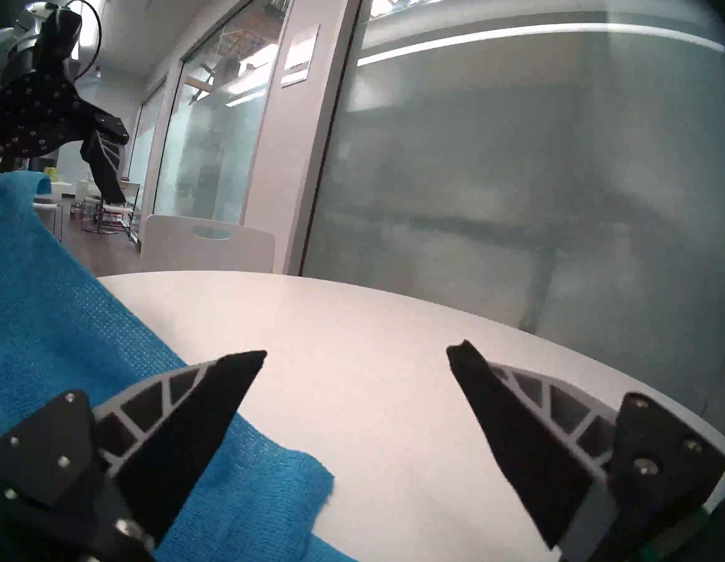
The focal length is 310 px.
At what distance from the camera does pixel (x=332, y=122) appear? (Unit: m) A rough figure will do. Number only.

1.23

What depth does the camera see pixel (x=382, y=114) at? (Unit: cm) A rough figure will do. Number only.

106

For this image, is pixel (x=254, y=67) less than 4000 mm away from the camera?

yes

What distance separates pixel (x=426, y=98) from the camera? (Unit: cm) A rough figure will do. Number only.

94

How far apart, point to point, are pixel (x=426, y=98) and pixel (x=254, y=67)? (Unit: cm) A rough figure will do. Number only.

150

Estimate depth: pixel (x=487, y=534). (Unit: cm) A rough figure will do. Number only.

14

